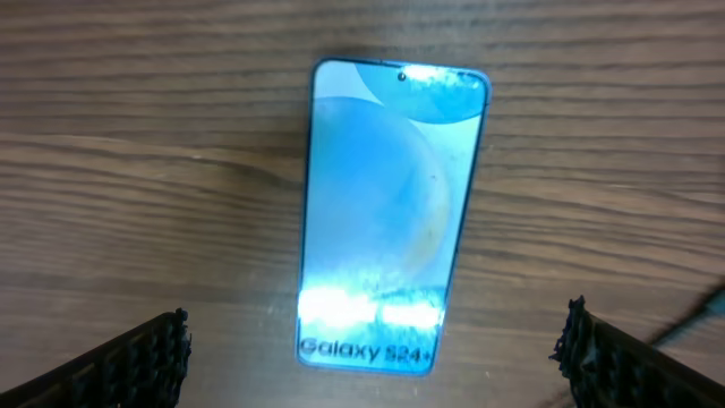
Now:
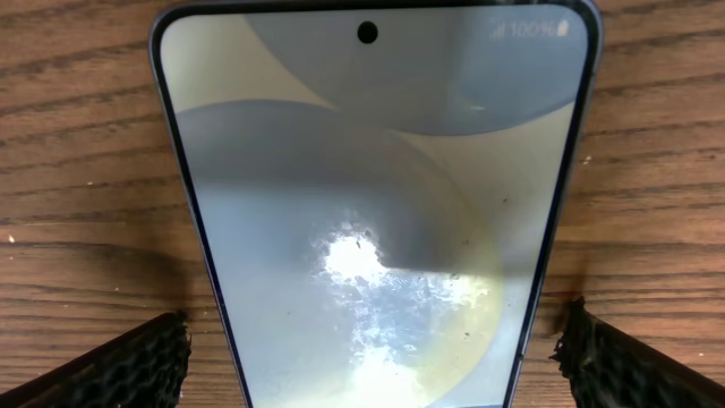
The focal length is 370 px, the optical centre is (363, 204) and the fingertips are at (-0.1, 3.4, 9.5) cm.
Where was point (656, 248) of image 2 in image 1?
[525, 199]
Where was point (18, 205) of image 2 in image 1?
[209, 138]
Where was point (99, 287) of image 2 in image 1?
[232, 192]
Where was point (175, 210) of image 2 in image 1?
[290, 150]
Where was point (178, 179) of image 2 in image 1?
[297, 135]
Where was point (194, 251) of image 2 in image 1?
[293, 175]
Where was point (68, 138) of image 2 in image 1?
[249, 107]
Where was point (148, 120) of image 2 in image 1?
[293, 103]
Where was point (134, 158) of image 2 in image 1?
[278, 120]
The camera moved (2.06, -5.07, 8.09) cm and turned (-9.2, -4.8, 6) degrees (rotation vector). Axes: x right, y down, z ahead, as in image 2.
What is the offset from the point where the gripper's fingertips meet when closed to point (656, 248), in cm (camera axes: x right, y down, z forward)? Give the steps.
In image 1: (525, 199)
Lens distortion: small
Corrected for the turn = (525, 199) rotated by (9.2, 4.8, -6) degrees = (562, 118)
Parallax in y = 118 − 248 = -130 px
Pixels from centre = 118 − 204 = -86 px
Depth = (focal length × move down − pixels from centre × move ahead) ÷ parallax = (370 × (-5.07) − (-86) × 8.09) ÷ (-130) = (-1875.9 − (-695.74)) ÷ (-130) = -1180.16 ÷ (-130) = 9.1 cm
Right of the camera = (x − centre x) × depth ÷ focal length = (656 − 363) × 9.1 ÷ 370 = 7.2 cm
Down from the camera = (y − centre y) × depth ÷ focal length = (248 − 204) × 9.1 ÷ 370 = 1.1 cm
Offset = (right, down, depth) − fingertips = (7.2, 1.1, 9.1) − (-0.1, 3.4, 9.5) = (7.3, -2.3, -0.4) cm
Between the fingers? no
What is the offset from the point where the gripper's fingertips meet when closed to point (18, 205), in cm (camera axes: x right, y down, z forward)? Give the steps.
In image 1: (209, 138)
Lens distortion: small
Corrected for the turn = (209, 138) rotated by (9.2, 4.8, -6) degrees = (230, 93)
Parallax in x = 230 − 18 = 212 px
Pixels from centre = 230 − 363 = -133 px
Depth = (focal length × move right − pixels from centre × move ahead) ÷ parallax = (370 × 2.06 − (-133) × 8.09) ÷ 212 = (762.2 − (-1075.97)) ÷ 212 = 1838.17 ÷ 212 = 8.7 cm
Right of the camera = (x − centre x) × depth ÷ focal length = (18 − 363) × 8.7 ÷ 370 = -8.1 cm
Down from the camera = (y − centre y) × depth ÷ focal length = (205 − 204) × 8.7 ÷ 370 = 0.0 cm
Offset = (right, down, depth) − fingertips = (-8.1, 0.0, 8.7) − (-0.1, 3.4, 9.5) = (-8.0, -3.4, -0.8) cm
Between the fingers? no
